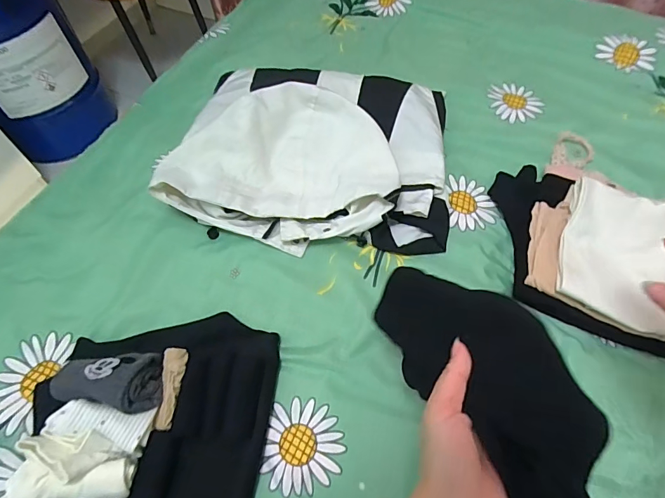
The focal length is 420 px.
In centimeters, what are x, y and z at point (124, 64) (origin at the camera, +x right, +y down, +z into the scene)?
(-84.0, -74.6, 168.4)

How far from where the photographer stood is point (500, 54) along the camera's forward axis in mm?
742

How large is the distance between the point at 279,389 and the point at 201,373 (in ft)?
0.278

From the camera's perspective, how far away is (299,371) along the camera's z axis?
18.10 inches

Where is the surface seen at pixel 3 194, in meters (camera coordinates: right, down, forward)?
(-0.939, -0.156, 1.192)

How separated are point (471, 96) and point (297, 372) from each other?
1.707ft

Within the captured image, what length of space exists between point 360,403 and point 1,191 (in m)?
1.262

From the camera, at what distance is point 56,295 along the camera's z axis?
50.1 cm

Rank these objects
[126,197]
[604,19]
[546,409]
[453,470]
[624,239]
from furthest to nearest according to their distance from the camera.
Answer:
[604,19] > [126,197] > [624,239] > [546,409] > [453,470]

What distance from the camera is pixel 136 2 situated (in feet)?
5.536

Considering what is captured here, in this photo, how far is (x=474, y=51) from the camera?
751 millimetres

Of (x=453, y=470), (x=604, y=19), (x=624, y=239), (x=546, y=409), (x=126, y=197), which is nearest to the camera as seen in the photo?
(x=453, y=470)

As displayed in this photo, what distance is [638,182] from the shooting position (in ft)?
1.917

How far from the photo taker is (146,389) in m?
0.401

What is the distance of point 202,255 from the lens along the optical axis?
0.540 metres

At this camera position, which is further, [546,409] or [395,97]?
[395,97]

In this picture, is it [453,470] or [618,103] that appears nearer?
[453,470]

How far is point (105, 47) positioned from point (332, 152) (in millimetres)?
1451

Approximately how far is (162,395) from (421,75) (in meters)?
0.633

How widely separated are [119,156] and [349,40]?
45.6 centimetres

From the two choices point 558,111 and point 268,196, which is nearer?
point 268,196

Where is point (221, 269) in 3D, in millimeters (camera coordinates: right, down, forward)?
(-141, 26, 529)

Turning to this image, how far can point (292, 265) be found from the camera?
20.70 inches
